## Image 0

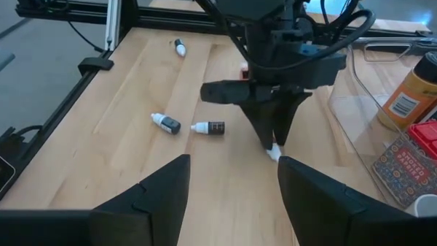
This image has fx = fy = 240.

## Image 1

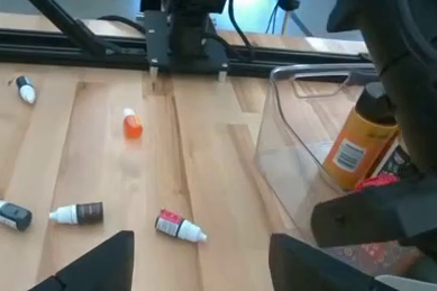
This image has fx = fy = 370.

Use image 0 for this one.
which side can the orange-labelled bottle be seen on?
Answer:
right
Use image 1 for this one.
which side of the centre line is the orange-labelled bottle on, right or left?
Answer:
left
